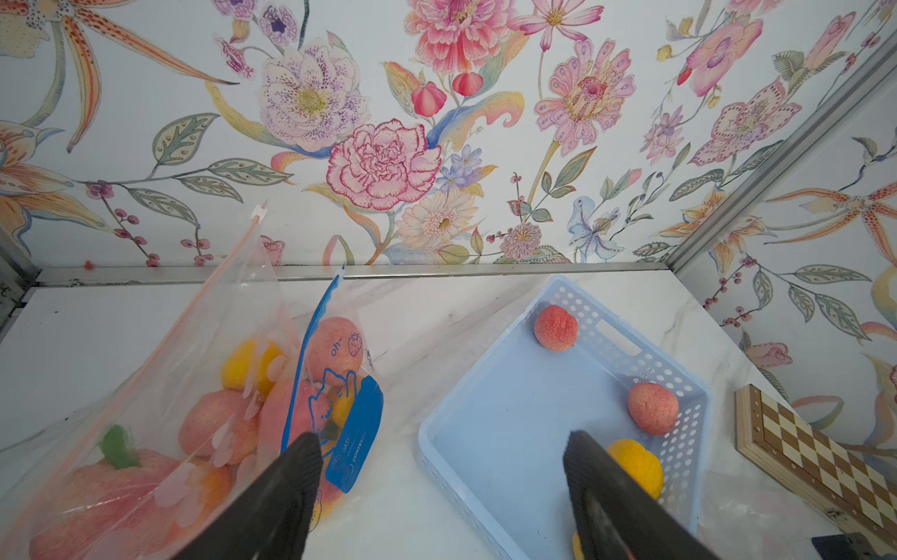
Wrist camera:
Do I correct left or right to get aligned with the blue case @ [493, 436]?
Right

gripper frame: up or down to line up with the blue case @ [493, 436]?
Down

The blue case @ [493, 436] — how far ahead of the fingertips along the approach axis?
199 millimeters

